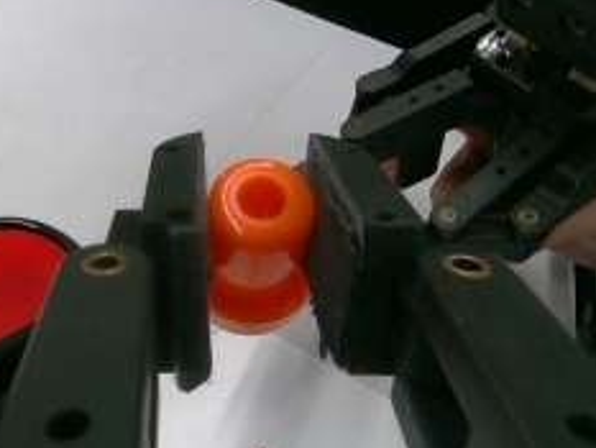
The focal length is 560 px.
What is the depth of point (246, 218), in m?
0.10
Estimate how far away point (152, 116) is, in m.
0.33
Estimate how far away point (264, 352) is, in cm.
22.6
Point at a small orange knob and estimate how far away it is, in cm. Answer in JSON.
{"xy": [259, 203], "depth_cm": 10.4}
